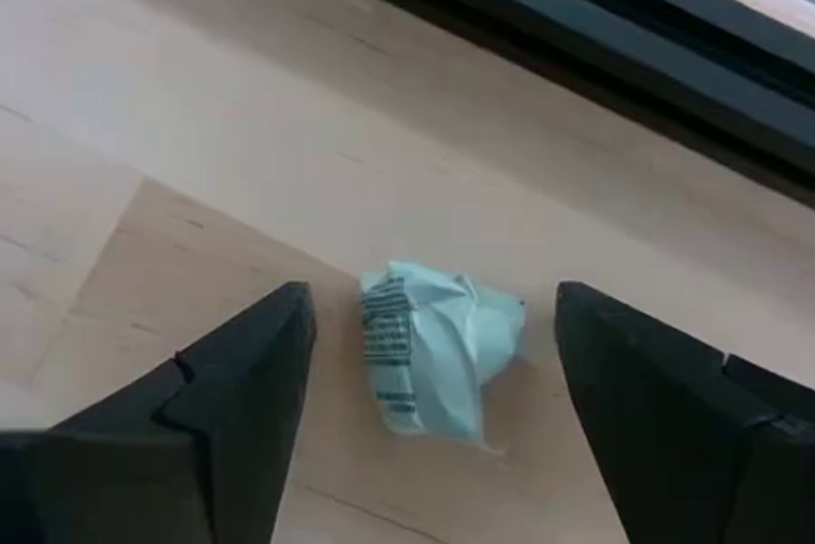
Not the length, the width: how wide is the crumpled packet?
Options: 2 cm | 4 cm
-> 2 cm
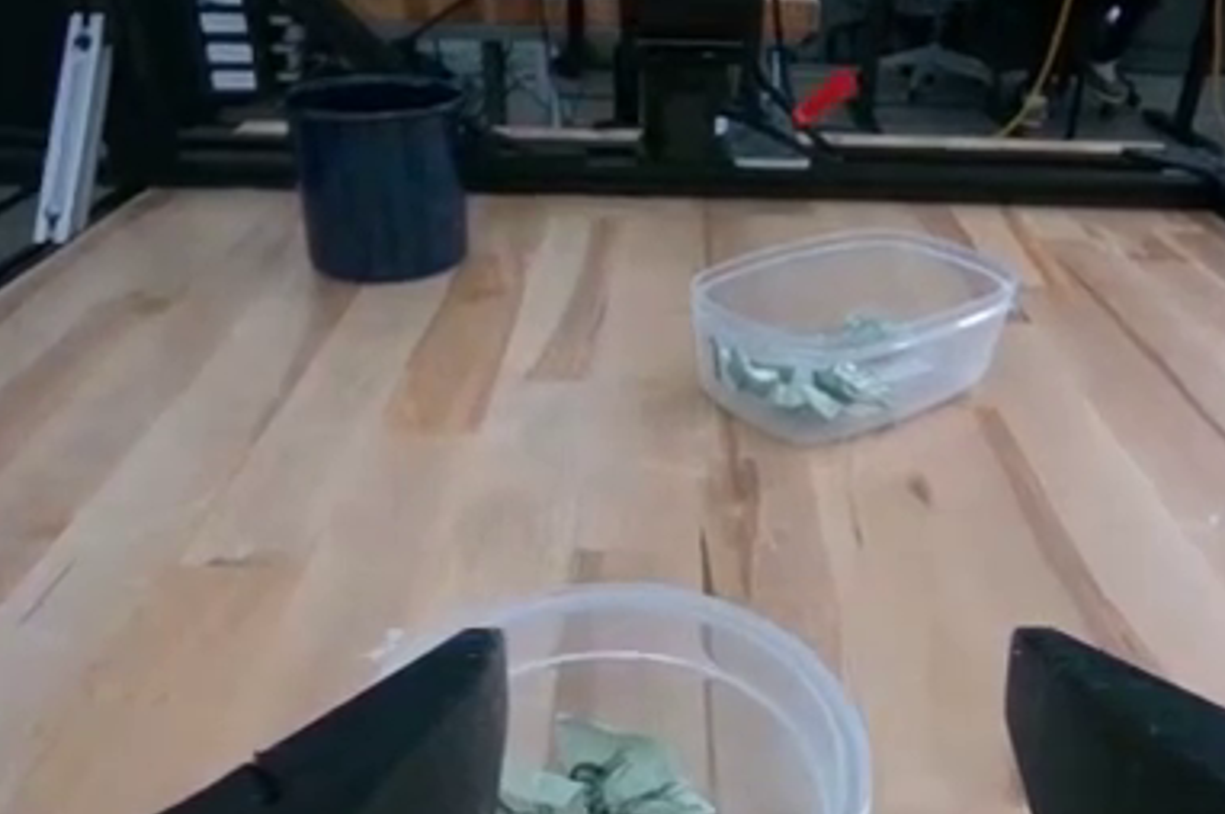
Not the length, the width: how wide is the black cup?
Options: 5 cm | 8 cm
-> 8 cm
